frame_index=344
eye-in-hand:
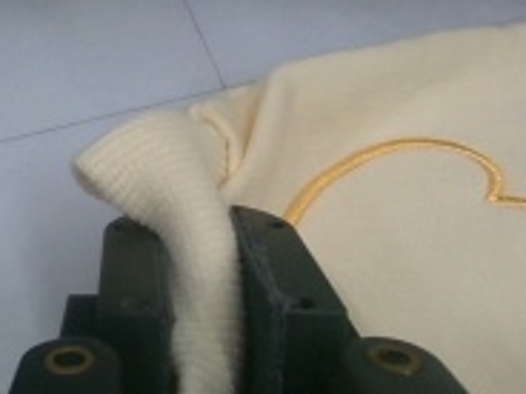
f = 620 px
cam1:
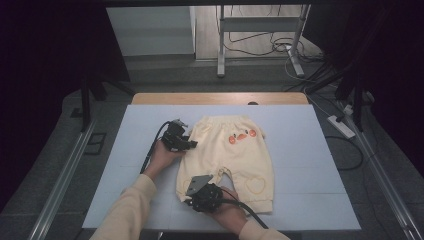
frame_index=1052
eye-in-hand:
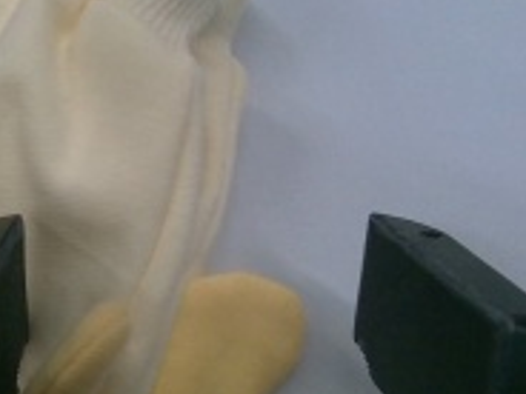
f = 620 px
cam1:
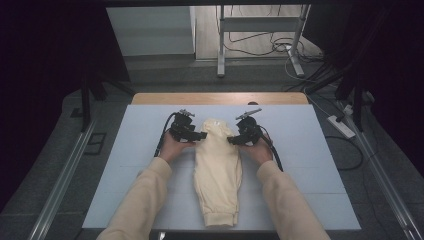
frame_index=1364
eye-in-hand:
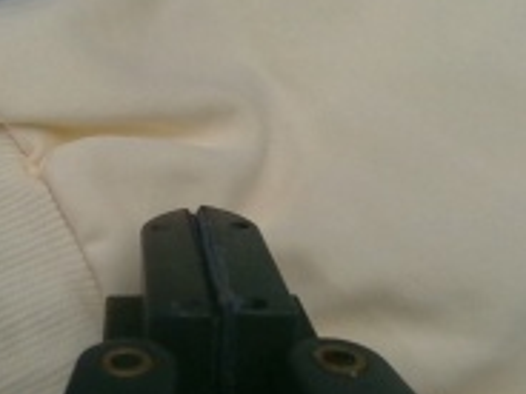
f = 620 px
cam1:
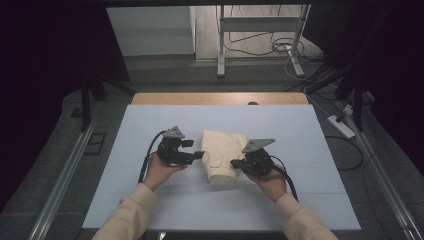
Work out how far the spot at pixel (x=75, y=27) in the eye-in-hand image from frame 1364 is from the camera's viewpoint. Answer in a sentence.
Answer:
The spot at pixel (x=75, y=27) in the eye-in-hand image from frame 1364 sits 135 millimeters from the camera.
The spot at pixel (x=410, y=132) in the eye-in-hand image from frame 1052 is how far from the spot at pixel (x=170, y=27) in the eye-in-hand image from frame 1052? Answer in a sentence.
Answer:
In the real scene, the spot at pixel (x=170, y=27) in the eye-in-hand image from frame 1052 and the spot at pixel (x=410, y=132) in the eye-in-hand image from frame 1052 are separated by 70 millimeters, point to point.
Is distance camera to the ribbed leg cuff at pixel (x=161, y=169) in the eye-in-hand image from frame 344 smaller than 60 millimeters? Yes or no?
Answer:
no
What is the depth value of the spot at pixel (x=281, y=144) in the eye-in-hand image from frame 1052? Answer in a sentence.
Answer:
Looking through the camera, the spot at pixel (x=281, y=144) in the eye-in-hand image from frame 1052 is about 144 millimeters away.
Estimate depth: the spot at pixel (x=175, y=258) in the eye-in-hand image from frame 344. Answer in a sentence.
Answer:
The distance between the lens and the spot at pixel (x=175, y=258) in the eye-in-hand image from frame 344 is 95 millimeters.
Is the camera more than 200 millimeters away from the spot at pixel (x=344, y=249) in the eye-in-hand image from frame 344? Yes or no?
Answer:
no
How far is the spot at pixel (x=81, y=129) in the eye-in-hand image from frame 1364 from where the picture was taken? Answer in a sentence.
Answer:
The distance between the lens and the spot at pixel (x=81, y=129) in the eye-in-hand image from frame 1364 is 125 millimeters.
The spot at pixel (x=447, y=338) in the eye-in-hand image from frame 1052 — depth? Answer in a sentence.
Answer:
Relative to the camera, the spot at pixel (x=447, y=338) in the eye-in-hand image from frame 1052 sits at a depth of 81 millimeters.
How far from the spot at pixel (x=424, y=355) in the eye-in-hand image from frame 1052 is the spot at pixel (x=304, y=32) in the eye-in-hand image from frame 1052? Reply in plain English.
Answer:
Straight-line distance, the spot at pixel (x=304, y=32) in the eye-in-hand image from frame 1052 to the spot at pixel (x=424, y=355) in the eye-in-hand image from frame 1052: 96 millimeters.
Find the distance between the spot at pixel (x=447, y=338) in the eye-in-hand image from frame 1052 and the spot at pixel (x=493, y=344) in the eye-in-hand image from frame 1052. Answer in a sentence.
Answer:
The distance from the spot at pixel (x=447, y=338) in the eye-in-hand image from frame 1052 to the spot at pixel (x=493, y=344) in the eye-in-hand image from frame 1052 is 8 millimeters.
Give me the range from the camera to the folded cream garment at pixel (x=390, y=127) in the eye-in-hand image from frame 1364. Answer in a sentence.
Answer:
From the lens, the folded cream garment at pixel (x=390, y=127) in the eye-in-hand image from frame 1364 is about 155 millimeters away.
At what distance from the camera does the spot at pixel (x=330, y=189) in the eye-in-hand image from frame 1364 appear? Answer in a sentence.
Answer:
The spot at pixel (x=330, y=189) in the eye-in-hand image from frame 1364 appears at a camera distance of 143 millimeters.
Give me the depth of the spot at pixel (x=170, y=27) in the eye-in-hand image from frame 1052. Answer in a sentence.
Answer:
By my estimate, the spot at pixel (x=170, y=27) in the eye-in-hand image from frame 1052 is 97 millimeters from the camera.
